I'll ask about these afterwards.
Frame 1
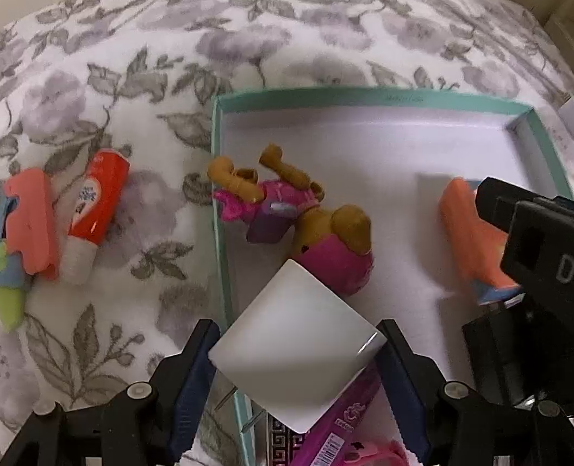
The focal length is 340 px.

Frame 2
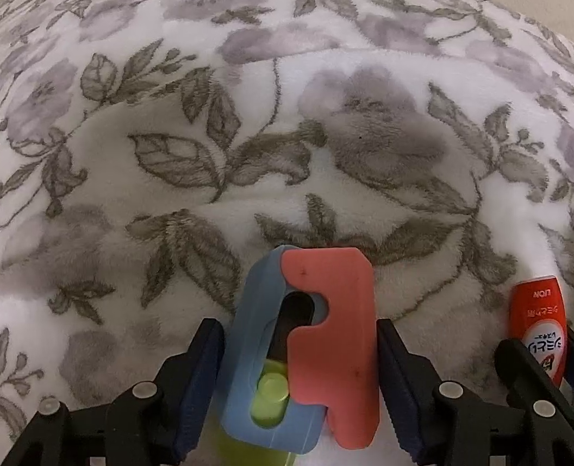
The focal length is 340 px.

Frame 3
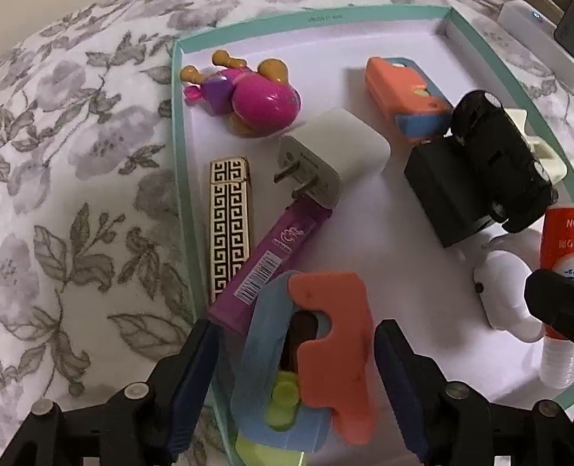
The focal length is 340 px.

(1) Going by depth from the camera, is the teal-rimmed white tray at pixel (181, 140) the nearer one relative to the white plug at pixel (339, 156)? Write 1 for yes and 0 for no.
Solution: 0
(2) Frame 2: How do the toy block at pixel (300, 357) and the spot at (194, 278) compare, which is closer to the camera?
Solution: The toy block at pixel (300, 357).
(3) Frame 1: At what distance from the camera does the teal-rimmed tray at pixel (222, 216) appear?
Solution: 142 mm.
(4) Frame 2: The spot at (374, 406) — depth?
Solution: 97 mm.
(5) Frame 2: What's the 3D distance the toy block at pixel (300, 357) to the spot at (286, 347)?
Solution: 6 mm.
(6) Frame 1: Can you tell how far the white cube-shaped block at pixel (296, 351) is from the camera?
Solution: 93 mm.
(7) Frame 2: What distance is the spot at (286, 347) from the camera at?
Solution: 105 mm.
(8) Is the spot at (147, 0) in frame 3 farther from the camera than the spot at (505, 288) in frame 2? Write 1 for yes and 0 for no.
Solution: 1
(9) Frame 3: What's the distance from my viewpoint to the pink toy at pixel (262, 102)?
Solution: 171 mm.
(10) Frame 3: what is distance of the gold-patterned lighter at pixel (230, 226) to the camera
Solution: 164 mm.
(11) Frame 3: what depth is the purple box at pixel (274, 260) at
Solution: 149 mm.
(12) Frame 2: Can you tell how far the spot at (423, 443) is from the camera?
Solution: 61 mm.
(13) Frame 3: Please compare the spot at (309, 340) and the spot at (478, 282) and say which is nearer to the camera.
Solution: The spot at (309, 340).
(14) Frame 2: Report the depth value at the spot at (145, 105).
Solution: 153 mm.
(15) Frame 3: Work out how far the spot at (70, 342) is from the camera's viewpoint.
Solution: 163 mm.
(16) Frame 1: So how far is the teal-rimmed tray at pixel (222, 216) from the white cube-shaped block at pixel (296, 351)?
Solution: 71 mm.
